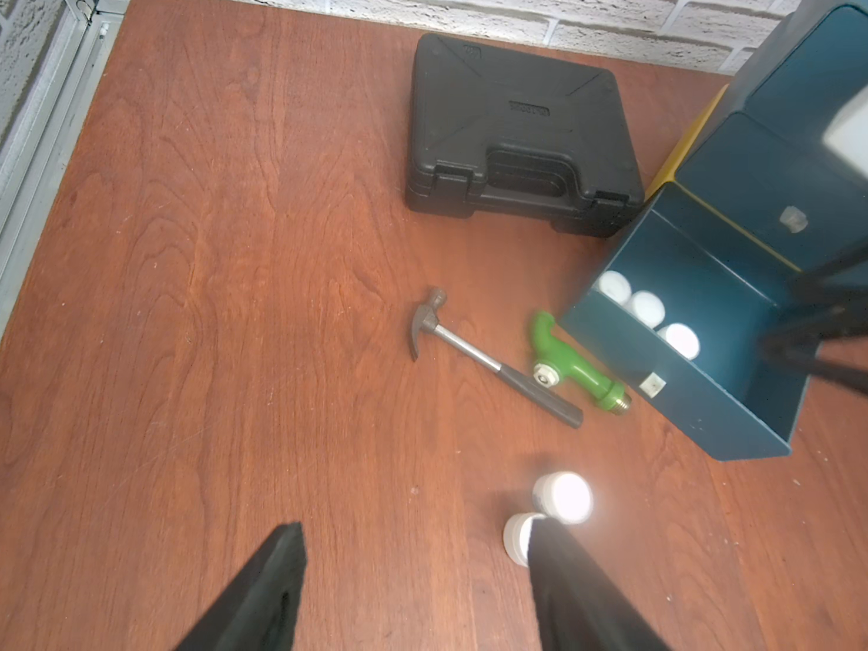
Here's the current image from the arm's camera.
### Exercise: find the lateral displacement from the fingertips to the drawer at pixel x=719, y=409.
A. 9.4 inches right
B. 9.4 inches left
A

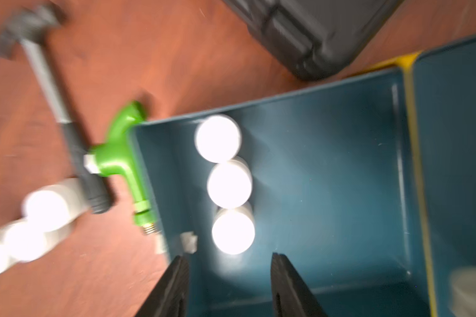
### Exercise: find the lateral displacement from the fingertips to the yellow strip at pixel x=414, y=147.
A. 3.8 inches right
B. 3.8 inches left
A

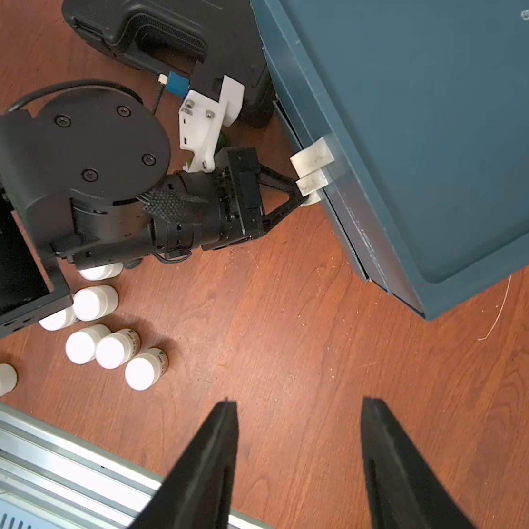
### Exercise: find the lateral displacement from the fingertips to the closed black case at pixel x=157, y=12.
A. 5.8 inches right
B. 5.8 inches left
B

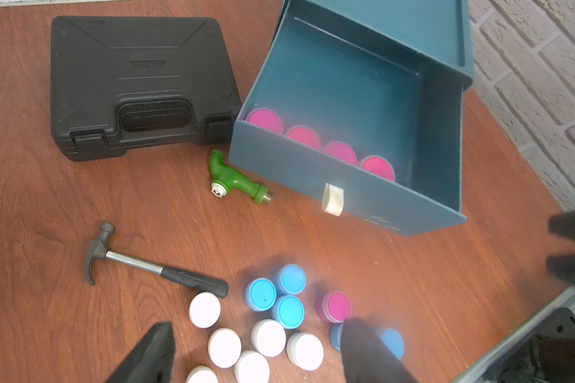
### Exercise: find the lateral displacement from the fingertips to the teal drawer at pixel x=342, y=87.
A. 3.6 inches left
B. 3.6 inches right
B

